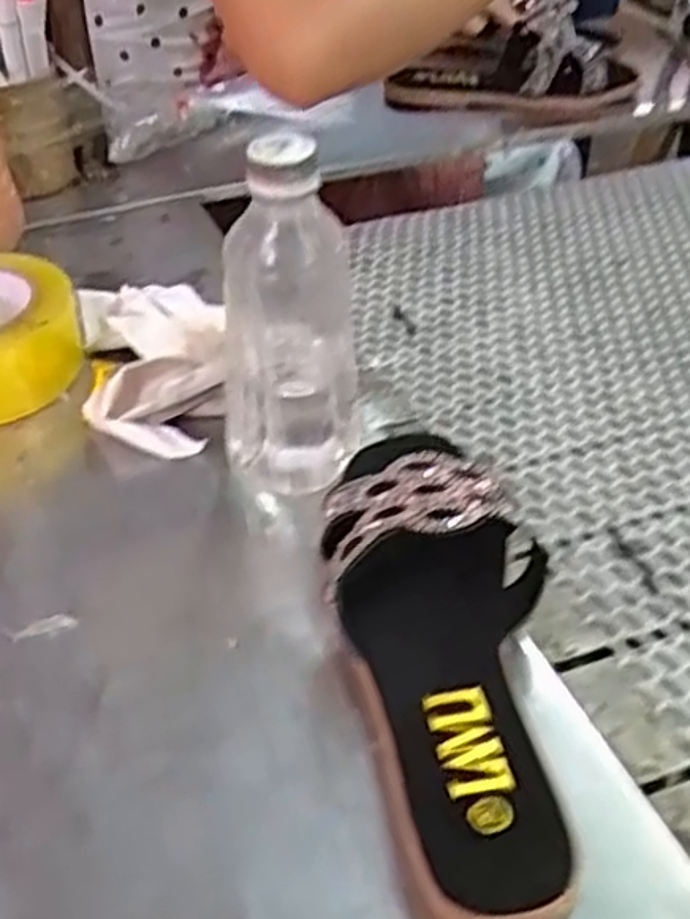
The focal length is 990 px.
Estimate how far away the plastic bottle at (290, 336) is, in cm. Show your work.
Opposite edges: (288, 130), (292, 496)
Real size ≈ 17.2 cm
Size in the image = √((292 − 288)² + (496 − 130)²) = 366 px
Distance from the camera = focal length × real size / size in the image = 990 × 17.2 / 366 = 46.5 cm
